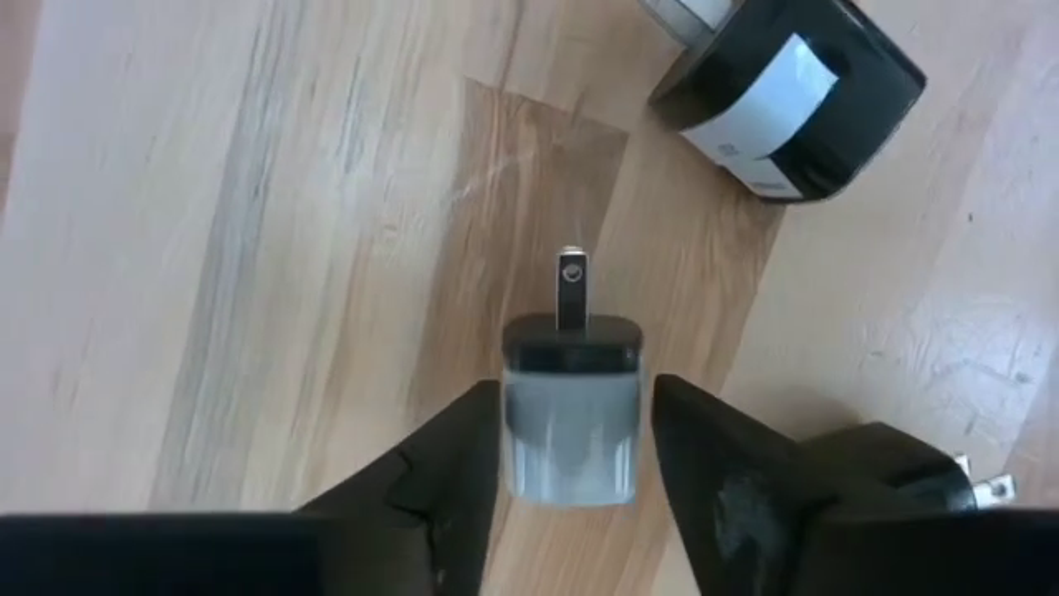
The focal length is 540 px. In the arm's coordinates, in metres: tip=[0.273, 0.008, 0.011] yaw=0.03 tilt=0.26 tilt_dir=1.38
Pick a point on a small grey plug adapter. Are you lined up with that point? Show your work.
Small grey plug adapter: pixel (571, 421)
Where the gripper would land: (582, 397)
Offset right in the image ≈ -0.003 m
Offset up in the image ≈ -0.003 m
Image right, in the arm's axes = (cos(yaw), sin(yaw)) = (cos(0.03), sin(0.03)) = (1.000, 0.030)
Image up, in the arm's axes = (-sin(yaw), cos(yaw)) = (-0.030, 1.000)
Move = offset right × image right + offset up × image up = -0.003 × (1.000, 0.030) + (-0.003) × (-0.030, 1.000) = (-0.003, -0.003) m
New position = tip + move = (0.273, 0.008) + (-0.003, -0.003) = (0.270, 0.005) m
Distance to move = √((-0.003)² + (-0.003)²) = 0.004 m
Lined up (within 0.02 m)? 0.004 < 0.02, so yes
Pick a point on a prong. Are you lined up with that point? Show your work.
Prong: pixel (571, 288)
Where the gripper would land: (582, 397)
Offset right in the image ≈ -0.002 m
Offset up in the image ≈ 0.022 m
Image right, in the arm's axes = (cos(yaw), sin(yaw)) = (cos(0.03), sin(0.03)) = (1.000, 0.030)
Image up, in the arm's axes = (-sin(yaw), cos(yaw)) = (-0.030, 1.000)
Move = offset right × image right + offset up × image up = -0.002 × (1.000, 0.030) + 0.022 × (-0.030, 1.000) = (-0.003, 0.022) m
New position = tip + move = (0.273, 0.008) + (-0.003, 0.022) = (0.270, 0.030) m
Distance to move = √((-0.003)² + 0.022²) = 0.022 m
Lined up (within 0.02 m)? 0.022 ≥ 0.02, so no
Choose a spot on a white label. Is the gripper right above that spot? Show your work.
White label: pixel (786, 90)
Where the gripper would land: (582, 397)
Offset right in the image ≈ 0.037 m
Offset up in the image ≈ 0.059 m
Image right, in the arm's axes = (cos(yaw), sin(yaw)) = (cos(0.03), sin(0.03)) = (1.000, 0.030)
Image up, in the arm's axes = (-sin(yaw), cos(yaw)) = (-0.030, 1.000)
Move = offset right × image right + offset up × image up = 0.037 × (1.000, 0.030) + 0.059 × (-0.030, 1.000) = (0.035, 0.060) m
New position = tip + move = (0.273, 0.008) + (0.035, 0.060) = (0.308, 0.068) m
Distance to move = √(0.035² + 0.060²) = 0.069 m
Lined up (within 0.02 m)? 0.069 ≥ 0.02, so no
